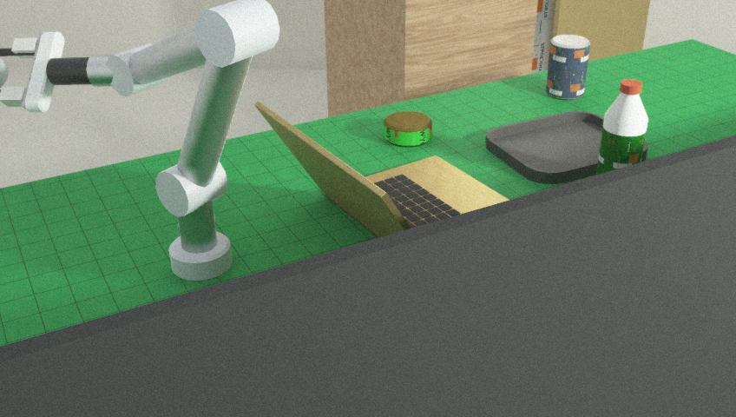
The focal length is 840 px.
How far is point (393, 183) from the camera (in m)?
1.301
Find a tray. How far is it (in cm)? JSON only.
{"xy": [551, 146], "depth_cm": 143.6}
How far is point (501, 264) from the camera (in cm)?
84.8
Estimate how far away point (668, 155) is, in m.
0.926
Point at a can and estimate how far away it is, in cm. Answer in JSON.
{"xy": [568, 67], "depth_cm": 158.6}
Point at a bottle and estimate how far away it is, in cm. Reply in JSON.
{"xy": [623, 129], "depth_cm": 122.3}
